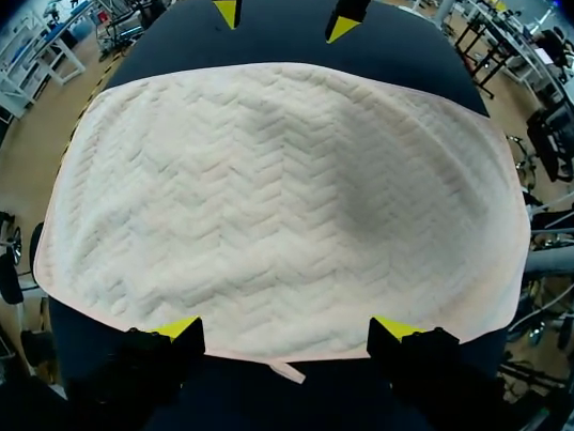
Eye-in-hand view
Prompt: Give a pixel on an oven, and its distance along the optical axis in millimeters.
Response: I'd need a view that shows the oven, and this one doesn't.

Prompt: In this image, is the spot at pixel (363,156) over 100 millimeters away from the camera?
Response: yes

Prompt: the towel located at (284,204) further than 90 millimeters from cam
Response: yes

